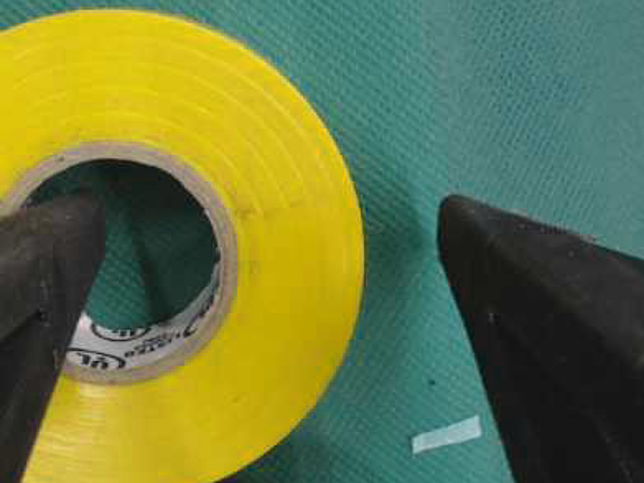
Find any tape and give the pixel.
x=117, y=256
